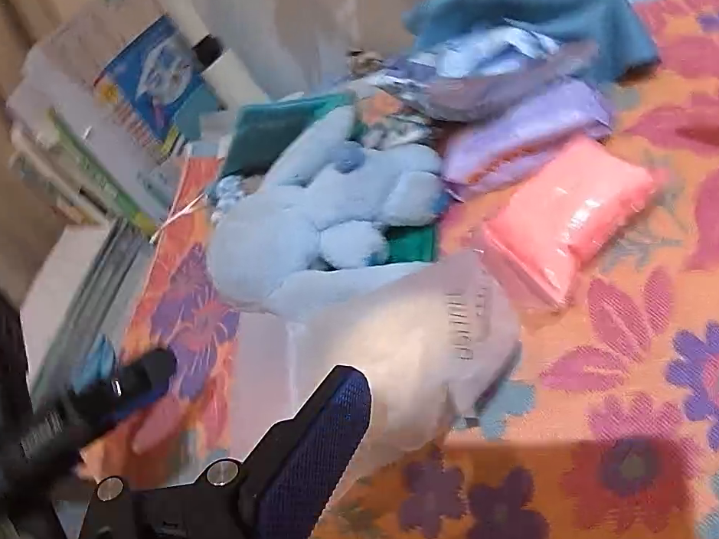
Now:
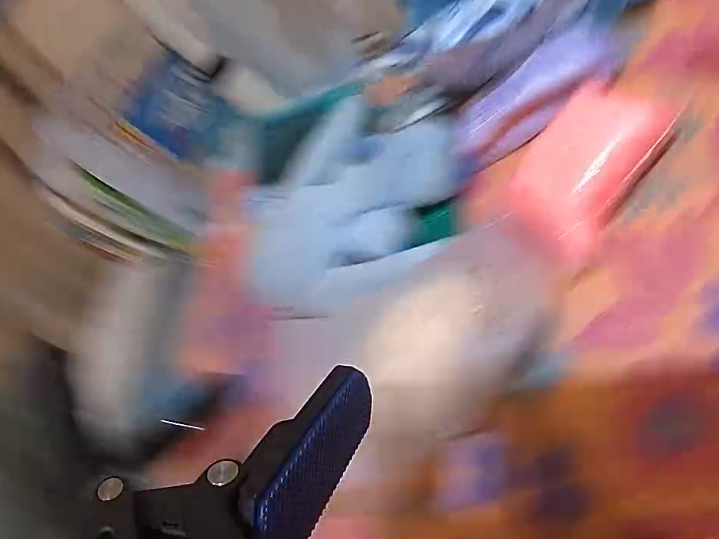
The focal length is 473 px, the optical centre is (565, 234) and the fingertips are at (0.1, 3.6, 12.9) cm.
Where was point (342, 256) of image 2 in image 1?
[315, 260]
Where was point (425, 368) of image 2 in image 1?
[400, 381]
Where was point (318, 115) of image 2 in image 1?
[305, 118]
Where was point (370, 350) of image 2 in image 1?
[341, 355]
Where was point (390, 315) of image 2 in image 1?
[364, 324]
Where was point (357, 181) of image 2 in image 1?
[340, 190]
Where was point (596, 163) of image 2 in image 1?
[583, 211]
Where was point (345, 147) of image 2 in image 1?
[331, 154]
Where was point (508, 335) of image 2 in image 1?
[484, 360]
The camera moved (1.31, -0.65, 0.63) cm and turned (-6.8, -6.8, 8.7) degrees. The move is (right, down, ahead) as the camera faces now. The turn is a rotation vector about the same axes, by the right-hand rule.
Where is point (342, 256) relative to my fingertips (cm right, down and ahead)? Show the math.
Match in image 1: (315, 260)
Lens distortion: too large to triangulate
Depth ≈ 19.5 cm
Right of the camera ≈ -10.0 cm
Down from the camera ≈ 1.0 cm
From the fingertips = (right, down, depth) - fingertips = (-10.0, 1.0, 19.5) - (0.1, 3.6, 12.9) = (-10.1, -2.6, 6.6) cm
If I closed now, would that point be between the fingertips? no
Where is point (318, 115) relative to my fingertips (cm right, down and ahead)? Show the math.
Match in image 1: (305, 118)
Lens distortion: too large to triangulate
Depth ≈ 26.8 cm
Right of the camera ≈ -15.9 cm
Down from the camera ≈ -7.7 cm
From the fingertips = (right, down, depth) - fingertips = (-15.9, -7.7, 26.8) - (0.1, 3.6, 12.9) = (-16.0, -11.3, 13.9) cm
If I closed now, would that point be between the fingertips? no
